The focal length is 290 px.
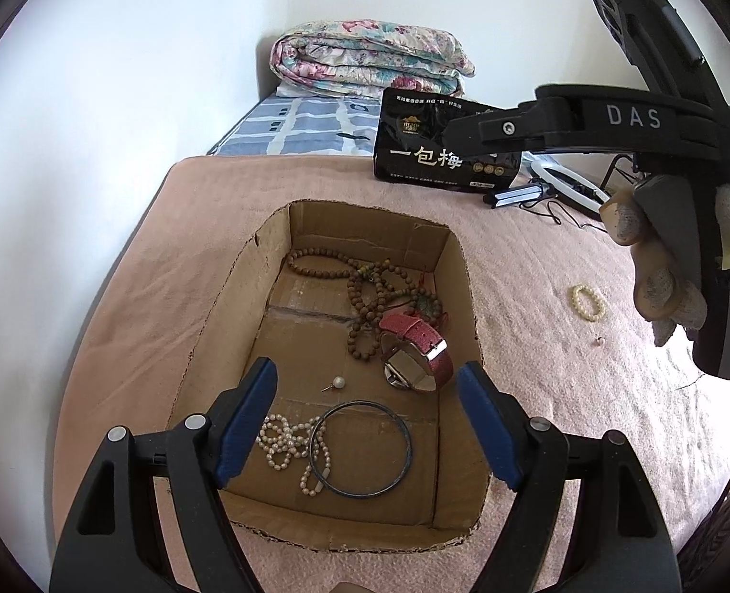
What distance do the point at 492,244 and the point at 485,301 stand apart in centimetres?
10.8

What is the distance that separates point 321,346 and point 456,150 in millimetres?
177

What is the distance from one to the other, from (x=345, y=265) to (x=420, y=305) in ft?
0.281

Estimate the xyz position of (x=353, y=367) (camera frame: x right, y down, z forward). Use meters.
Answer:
(-0.009, 0.056, 0.227)

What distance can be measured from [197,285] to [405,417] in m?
0.230

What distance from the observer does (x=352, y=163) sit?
463 mm

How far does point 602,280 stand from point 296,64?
3.422 feet

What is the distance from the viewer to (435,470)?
17.8 cm

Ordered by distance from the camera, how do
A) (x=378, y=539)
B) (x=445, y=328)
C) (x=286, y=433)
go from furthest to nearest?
(x=445, y=328) → (x=286, y=433) → (x=378, y=539)

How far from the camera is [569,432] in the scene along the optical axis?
0.201 meters

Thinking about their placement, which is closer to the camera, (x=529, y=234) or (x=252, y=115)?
(x=529, y=234)

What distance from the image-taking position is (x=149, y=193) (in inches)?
13.42

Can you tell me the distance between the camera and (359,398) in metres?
0.211

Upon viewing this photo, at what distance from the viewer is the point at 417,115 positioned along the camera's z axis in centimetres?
36.3

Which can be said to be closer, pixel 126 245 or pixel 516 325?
pixel 516 325

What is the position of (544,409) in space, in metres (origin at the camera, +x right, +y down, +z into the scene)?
(0.161, 0.103, 0.216)

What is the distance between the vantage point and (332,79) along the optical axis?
811 mm

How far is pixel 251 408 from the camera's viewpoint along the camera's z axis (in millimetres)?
84

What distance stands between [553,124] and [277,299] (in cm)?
24.3

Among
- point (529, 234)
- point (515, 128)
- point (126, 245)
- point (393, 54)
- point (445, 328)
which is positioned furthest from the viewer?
point (393, 54)

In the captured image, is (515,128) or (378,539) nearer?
(515,128)

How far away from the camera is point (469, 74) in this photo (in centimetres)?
84.3

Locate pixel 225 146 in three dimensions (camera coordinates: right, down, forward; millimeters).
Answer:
(-301, -320, 526)
